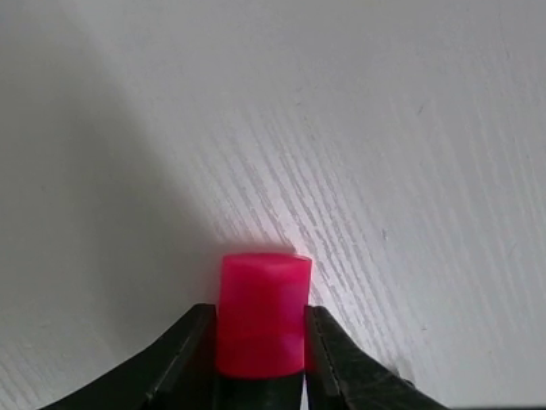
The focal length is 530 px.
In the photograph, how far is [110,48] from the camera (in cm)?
13.4

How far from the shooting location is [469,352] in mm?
180

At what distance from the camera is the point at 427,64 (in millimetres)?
158

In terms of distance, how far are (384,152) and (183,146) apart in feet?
0.19

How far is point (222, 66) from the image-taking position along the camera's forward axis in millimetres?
142

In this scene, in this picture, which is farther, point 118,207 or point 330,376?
point 118,207

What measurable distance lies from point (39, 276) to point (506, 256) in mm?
146

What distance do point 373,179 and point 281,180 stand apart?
0.094 feet

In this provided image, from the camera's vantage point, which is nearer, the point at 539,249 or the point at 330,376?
the point at 330,376

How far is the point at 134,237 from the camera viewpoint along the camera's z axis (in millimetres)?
142

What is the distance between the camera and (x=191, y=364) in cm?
10.7

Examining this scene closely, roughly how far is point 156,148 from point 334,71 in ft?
0.18

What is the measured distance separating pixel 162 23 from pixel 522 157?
4.65 inches

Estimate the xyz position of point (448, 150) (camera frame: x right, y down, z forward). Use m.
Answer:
(0.054, -0.016, 0.165)

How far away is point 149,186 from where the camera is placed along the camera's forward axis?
0.14 metres

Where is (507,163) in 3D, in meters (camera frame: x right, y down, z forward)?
(0.076, -0.013, 0.171)

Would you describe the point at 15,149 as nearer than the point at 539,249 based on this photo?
Yes

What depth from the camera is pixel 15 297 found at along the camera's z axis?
0.447ft

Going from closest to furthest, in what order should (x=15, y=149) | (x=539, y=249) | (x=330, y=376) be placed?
(x=330, y=376) → (x=15, y=149) → (x=539, y=249)

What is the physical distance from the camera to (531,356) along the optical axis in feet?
0.62

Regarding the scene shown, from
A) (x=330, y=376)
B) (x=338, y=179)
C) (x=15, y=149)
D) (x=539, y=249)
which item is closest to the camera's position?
(x=330, y=376)

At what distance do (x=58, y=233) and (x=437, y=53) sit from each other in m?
0.12

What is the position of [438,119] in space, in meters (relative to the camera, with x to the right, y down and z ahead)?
(0.050, -0.025, 0.162)
